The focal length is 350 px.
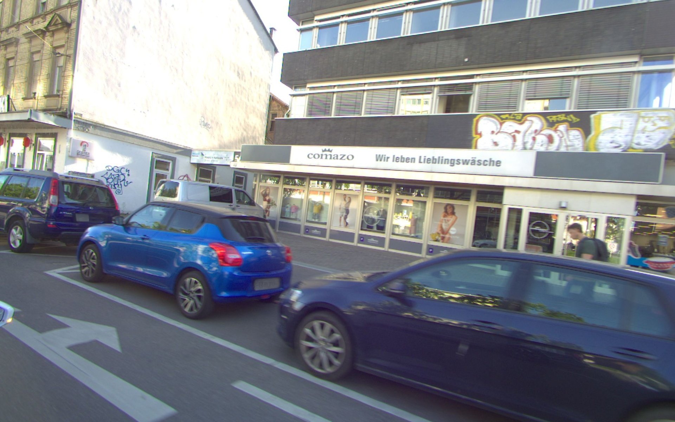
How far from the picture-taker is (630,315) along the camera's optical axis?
2.55 metres

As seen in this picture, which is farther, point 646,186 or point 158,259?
point 646,186

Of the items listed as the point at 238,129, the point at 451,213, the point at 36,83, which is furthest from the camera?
the point at 238,129

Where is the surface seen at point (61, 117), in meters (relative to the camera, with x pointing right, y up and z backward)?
(-12.15, 4.32, -15.18)

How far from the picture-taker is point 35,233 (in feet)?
22.8

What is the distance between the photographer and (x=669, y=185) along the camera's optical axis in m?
10.1

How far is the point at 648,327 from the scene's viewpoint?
244cm

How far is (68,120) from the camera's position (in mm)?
14878

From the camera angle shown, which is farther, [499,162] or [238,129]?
[238,129]

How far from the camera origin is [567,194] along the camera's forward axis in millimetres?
10204

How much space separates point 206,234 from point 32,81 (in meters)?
19.9

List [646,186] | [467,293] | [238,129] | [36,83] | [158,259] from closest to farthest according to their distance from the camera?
1. [467,293]
2. [158,259]
3. [646,186]
4. [36,83]
5. [238,129]

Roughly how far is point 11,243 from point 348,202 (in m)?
10.9

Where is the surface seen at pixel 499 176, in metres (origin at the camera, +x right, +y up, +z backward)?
(5.13, 1.36, -11.08)

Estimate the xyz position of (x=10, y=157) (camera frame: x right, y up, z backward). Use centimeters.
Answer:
(-1682, 311, -1778)

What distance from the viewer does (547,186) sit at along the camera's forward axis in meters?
10.3

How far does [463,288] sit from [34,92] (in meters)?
22.4

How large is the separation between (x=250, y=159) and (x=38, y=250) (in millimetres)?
9336

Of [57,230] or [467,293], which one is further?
[57,230]

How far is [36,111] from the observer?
54.9 ft

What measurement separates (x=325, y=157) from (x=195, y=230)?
991 centimetres

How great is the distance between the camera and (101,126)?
16.0m

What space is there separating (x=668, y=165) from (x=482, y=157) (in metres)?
5.11
